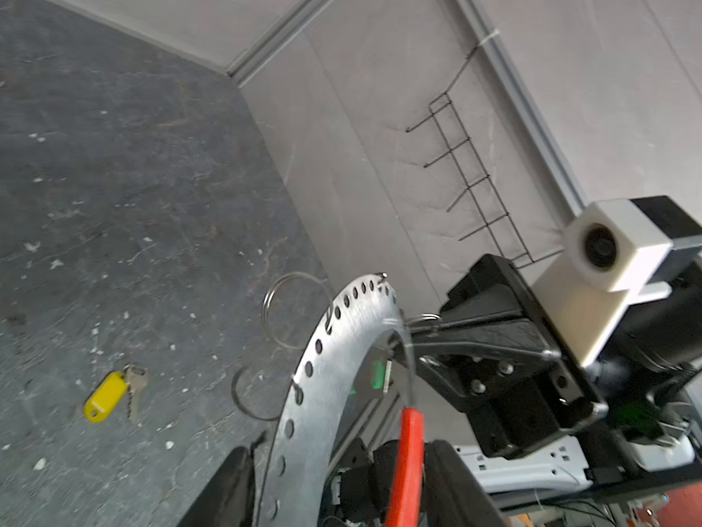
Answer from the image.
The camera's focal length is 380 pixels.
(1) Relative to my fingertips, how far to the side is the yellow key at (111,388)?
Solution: 218 mm left
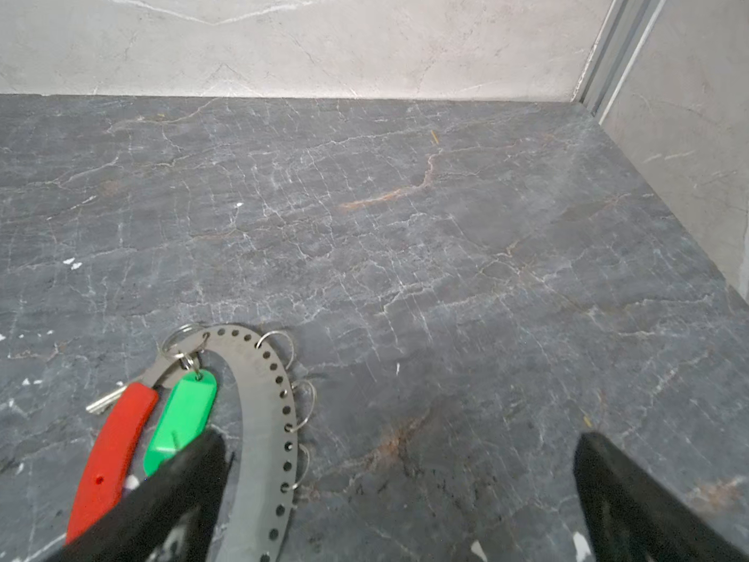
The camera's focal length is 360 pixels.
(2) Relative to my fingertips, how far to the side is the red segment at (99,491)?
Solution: 134 mm left
